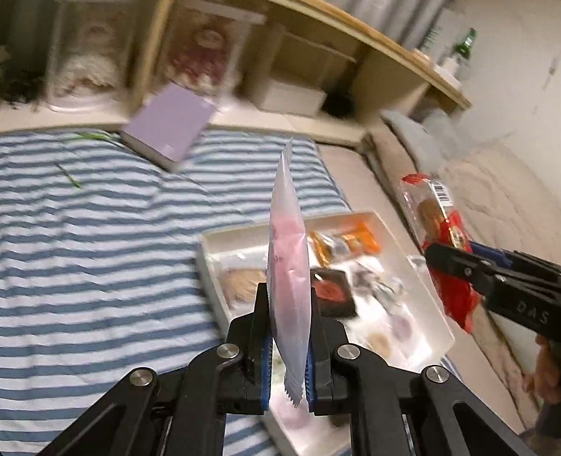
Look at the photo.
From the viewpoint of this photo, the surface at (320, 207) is 0.510 m away.
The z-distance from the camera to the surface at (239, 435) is 0.235 m.
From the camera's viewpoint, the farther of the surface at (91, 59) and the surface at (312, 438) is the surface at (91, 59).
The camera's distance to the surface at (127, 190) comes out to 0.343 m.
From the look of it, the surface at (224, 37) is 0.471 m from the camera.
